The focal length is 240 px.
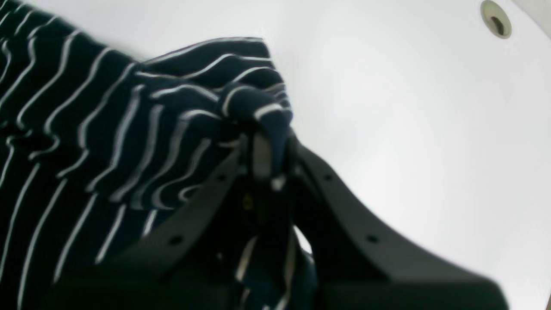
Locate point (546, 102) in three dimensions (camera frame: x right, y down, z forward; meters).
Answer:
(0.401, -0.079, 0.342)

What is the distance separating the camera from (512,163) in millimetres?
310

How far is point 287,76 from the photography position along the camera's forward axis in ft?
0.853

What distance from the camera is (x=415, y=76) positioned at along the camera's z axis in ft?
0.975

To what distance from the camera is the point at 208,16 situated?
0.821ft

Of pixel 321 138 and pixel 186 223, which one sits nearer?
pixel 186 223

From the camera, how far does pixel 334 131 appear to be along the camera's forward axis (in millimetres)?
263

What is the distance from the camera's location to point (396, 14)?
0.306 m

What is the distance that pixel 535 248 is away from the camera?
11.76 inches

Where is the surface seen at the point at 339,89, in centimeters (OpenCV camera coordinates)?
(7.3, -7.5, 27.1)

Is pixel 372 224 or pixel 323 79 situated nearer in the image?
pixel 372 224

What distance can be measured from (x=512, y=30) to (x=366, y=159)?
33.1 centimetres

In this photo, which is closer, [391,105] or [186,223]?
[186,223]

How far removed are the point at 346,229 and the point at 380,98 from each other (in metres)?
0.259

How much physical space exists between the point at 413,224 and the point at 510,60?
0.297m

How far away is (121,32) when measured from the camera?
22.9 cm

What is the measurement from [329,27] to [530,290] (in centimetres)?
41.1

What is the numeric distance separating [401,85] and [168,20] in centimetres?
27.5

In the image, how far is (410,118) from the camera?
28.6 cm

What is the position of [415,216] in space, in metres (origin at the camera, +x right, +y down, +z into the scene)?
(0.159, 0.070, 0.269)

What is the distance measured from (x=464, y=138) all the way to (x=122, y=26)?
411mm
